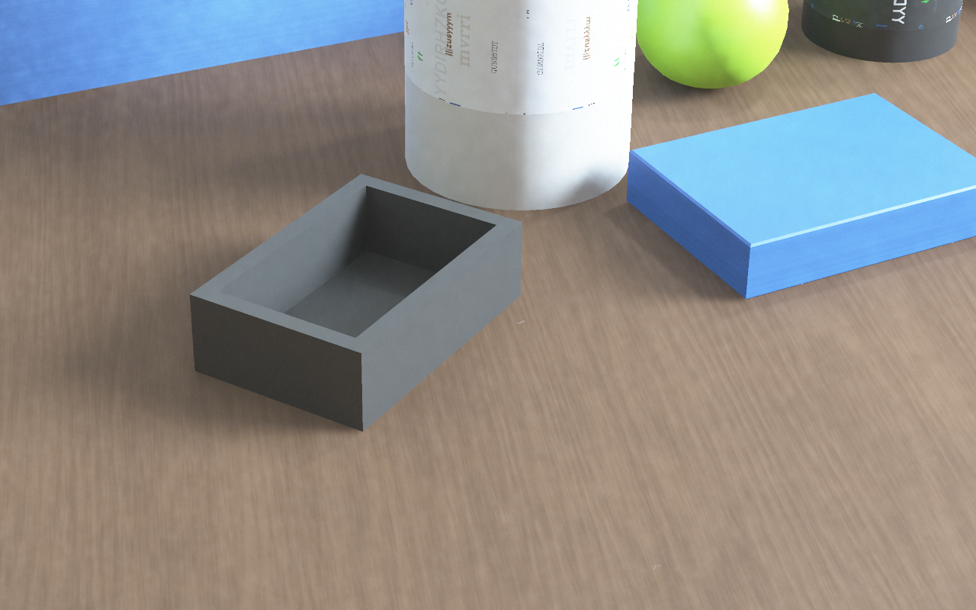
How far into the scene is the spot at (65, 14), counting from the camera?
about 87.0 centimetres

The spot at (659, 77) farther than the spot at (69, 271) by?
about 14.6 centimetres

Using depth, how far is the tray located at (349, 292) from the box located at (807, 193)?
about 16.9 centimetres

Depth estimate for the tray located at (349, 292), please.
about 74.7 centimetres

does the camera sit more than 200 centimetres from the box located at (807, 193)
True or false?
false

Tell me the distance from the viewpoint to the spot at (594, 327).
about 73.5 centimetres

Which of the spot at (375, 526) or the spot at (520, 115) is the shorter distance from the camera?
the spot at (375, 526)

